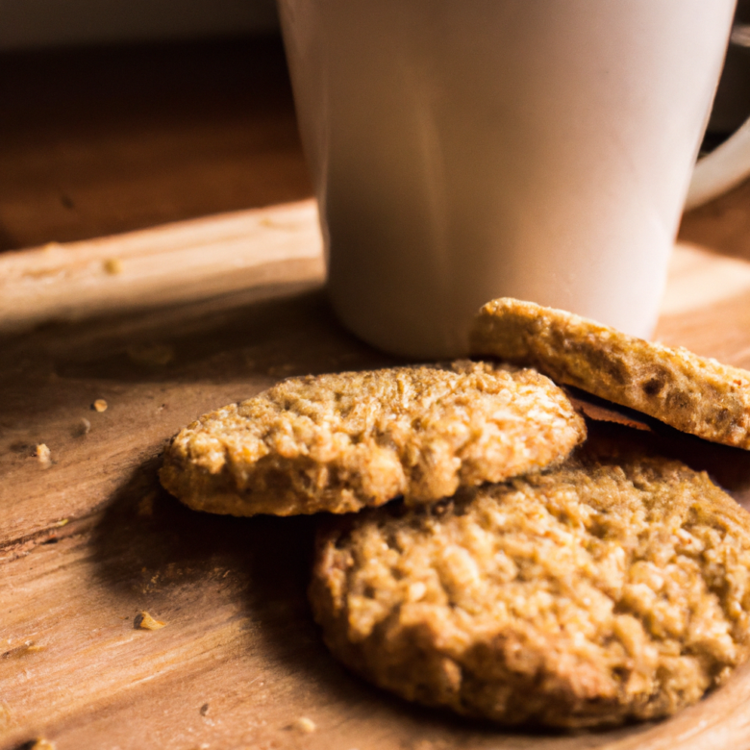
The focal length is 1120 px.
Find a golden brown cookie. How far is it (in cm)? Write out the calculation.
Location: (371, 440)
Edge pixels: (161, 472), (576, 414)
Apparent span = √((576 − 161)² + (472 − 414)²) = 419 px
Actual span ≈ 6.8 cm
Depth = focal length × actual span / apparent span = 1120 × 6.8 / 419 = 18.2 cm
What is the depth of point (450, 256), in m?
0.229
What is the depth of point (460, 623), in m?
0.164
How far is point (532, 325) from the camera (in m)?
0.200
